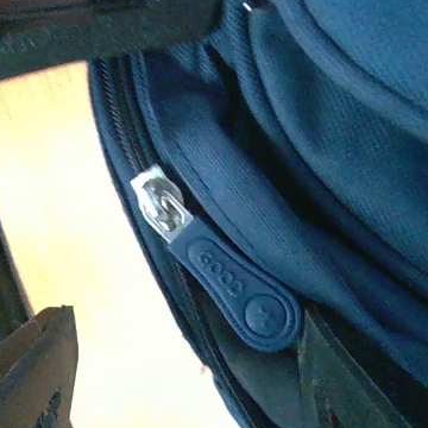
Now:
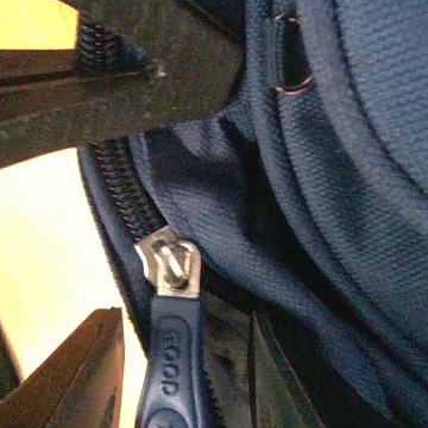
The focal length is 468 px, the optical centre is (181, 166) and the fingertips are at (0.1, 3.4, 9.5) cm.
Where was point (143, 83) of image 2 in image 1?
[140, 6]
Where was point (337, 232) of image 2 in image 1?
[297, 130]
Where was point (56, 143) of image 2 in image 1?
[71, 55]
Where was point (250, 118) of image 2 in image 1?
[228, 43]
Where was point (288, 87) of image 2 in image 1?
[254, 5]
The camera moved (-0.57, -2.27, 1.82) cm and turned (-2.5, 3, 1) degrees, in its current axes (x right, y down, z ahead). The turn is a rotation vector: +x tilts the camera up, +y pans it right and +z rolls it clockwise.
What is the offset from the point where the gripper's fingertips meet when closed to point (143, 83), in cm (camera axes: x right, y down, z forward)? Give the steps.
Same point in image 1: (140, 6)
Lens distortion: small
Corrected for the turn = (140, 6) rotated by (2.5, -3, -1) degrees = (111, -17)
Shift in y = -17 - 83 = -100 px
Pixels from centre = -17 - 166 = -183 px
Depth = (focal length * move down - pixels from centre * move ahead) / shift = (468 * (-2.27) - (-183) * 1.82) / (-100) = (-1062.36 - (-333.06)) / (-100) = -729.3 / (-100) = 7.3 cm
Right of the camera = (x - centre x) * depth / focal length = (143 - 181) * 7.3 / 468 = -0.6 cm
Down from the camera = (y - centre y) * depth / focal length = (83 - 166) * 7.3 / 468 = -1.3 cm
Offset = (right, down, depth) - fingertips = (-0.6, -1.3, 7.3) - (0.1, 3.4, 9.5) = (-0.7, -4.7, -2.2) cm
Is that point where the fingertips would close? no
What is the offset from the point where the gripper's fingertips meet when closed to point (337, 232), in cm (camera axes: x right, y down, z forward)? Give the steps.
Same point in image 1: (297, 130)
Lens distortion: small
Corrected for the turn = (297, 130) rotated by (2.5, -3, -1) degrees = (271, 108)
Shift in y = 108 - 232 = -124 px
Pixels from centre = 108 - 166 = -58 px
Depth = (focal length * move down - pixels from centre * move ahead) / shift = (468 * (-2.27) - (-58) * 1.82) / (-124) = (-1062.36 - (-105.56)) / (-124) = -956.8 / (-124) = 7.7 cm
Right of the camera = (x - centre x) * depth / focal length = (337 - 181) * 7.7 / 468 = 2.6 cm
Down from the camera = (y - centre y) * depth / focal length = (232 - 166) * 7.7 / 468 = 1.1 cm
Offset = (right, down, depth) - fingertips = (2.6, 1.1, 7.7) - (0.1, 3.4, 9.5) = (2.5, -2.3, -1.8) cm
Is that point where the fingertips would close? no
